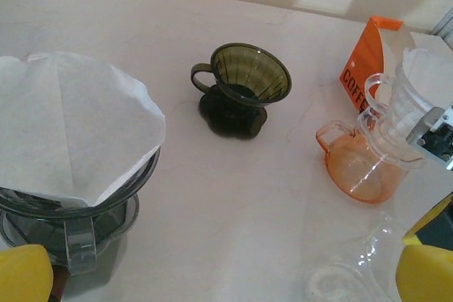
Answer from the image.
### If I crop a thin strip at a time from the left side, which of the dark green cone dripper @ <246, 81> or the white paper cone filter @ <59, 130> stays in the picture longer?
the dark green cone dripper

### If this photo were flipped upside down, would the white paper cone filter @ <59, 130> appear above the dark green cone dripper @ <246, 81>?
yes

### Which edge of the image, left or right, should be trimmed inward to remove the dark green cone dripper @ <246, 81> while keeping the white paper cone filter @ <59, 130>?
right

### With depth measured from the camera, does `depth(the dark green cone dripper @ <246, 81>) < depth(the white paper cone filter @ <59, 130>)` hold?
no

